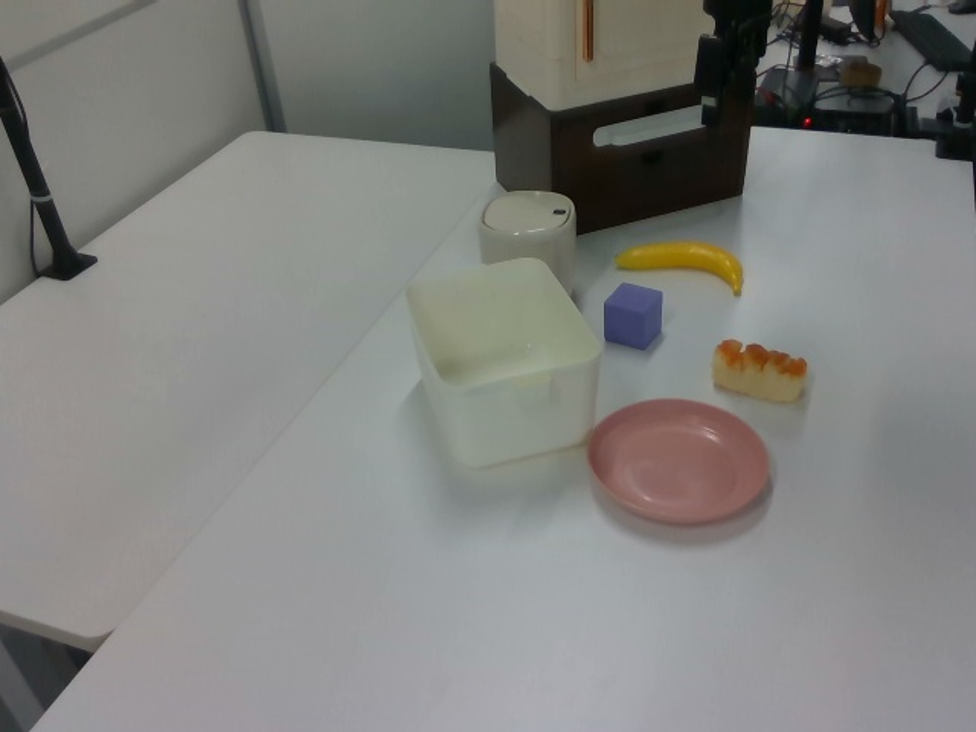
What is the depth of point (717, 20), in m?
1.01
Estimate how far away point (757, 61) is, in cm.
109.4
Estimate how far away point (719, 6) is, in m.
1.00
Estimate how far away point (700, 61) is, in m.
1.01
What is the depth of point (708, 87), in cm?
101.7
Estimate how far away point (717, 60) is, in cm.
99.7
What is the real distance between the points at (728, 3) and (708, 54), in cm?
5.5
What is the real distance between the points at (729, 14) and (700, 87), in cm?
8.0
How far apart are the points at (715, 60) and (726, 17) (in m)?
0.05
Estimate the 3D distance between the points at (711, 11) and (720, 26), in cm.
2.0
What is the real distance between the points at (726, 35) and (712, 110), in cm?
8.0
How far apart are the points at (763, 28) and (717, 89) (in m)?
0.12
